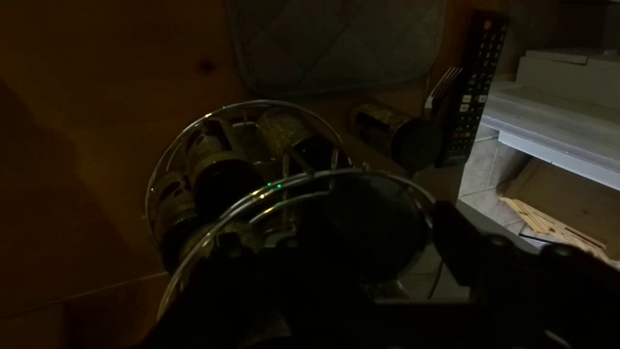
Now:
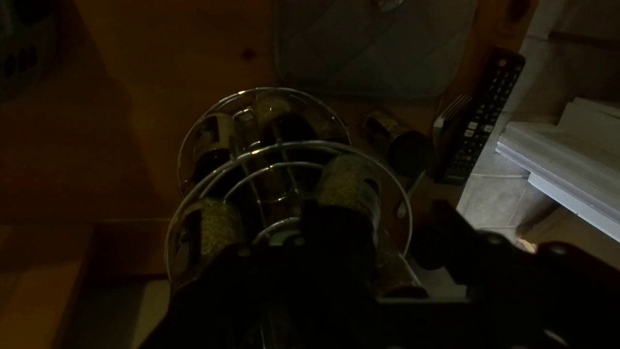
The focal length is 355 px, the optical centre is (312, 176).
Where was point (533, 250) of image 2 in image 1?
[515, 206]
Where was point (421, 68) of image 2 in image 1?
[403, 46]
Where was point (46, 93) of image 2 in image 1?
out of view
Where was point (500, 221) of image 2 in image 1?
[480, 184]
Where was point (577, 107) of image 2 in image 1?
[531, 60]
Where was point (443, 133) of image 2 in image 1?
[436, 112]
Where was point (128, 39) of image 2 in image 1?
[53, 74]
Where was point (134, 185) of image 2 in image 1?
[101, 248]
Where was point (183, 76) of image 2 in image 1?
[133, 108]
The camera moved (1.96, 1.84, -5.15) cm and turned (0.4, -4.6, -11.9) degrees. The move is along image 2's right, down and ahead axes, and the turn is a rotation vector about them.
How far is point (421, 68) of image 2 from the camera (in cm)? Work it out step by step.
Same point in image 1: (403, 46)
Lens distortion: small
Corrected for the turn = (403, 46) rotated by (-0.4, 4.6, 11.9) degrees = (459, 70)
Parallax in x = 459 − 421 = 38 px
Pixels from centre = 459 − 312 = 147 px
Depth = (focal length × move right − pixels from centre × move ahead) / parallax = (355 × 1.96 − 147 × (-5.15)) / 38 = (695.8 − (-757.05)) / 38 = 1452.85 / 38 = 38.2 cm
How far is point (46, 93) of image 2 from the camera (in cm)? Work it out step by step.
Same point in image 1: out of view, so can't triangulate
Depth by eye ≈ 31.4 cm
